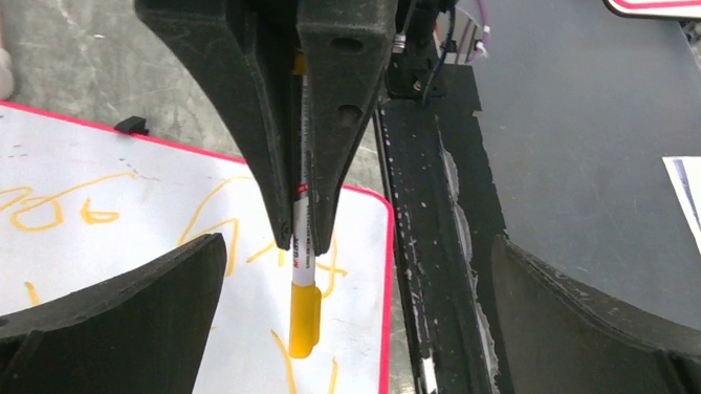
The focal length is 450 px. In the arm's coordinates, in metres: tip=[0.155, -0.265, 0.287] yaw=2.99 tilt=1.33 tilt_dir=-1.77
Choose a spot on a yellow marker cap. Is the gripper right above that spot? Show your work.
Yellow marker cap: at (304, 293)
Spot straight below the gripper: (319, 325)
Offset right in the picture ≈ -0.015 m
Offset up in the picture ≈ -0.002 m
Picture right, in the arm's axes = (cos(yaw), sin(yaw)) = (cos(2.99), sin(2.99)) = (-0.989, 0.151)
Picture up, in the arm's axes = (-sin(yaw), cos(yaw)) = (-0.151, -0.989)
Move = offset right * picture right + offset up * picture up = -0.015 * (-0.989, 0.151) + (-0.002) * (-0.151, -0.989) = (0.015, 0.000) m
Goal = tip + move = (0.155, -0.265) + (0.015, 0.000) = (0.170, -0.265) m
Length of the move = sqrt(0.015^2 + 0.000^2) = 0.015 m
Lined up (within 0.02 m)? 0.015 < 0.02, so yes
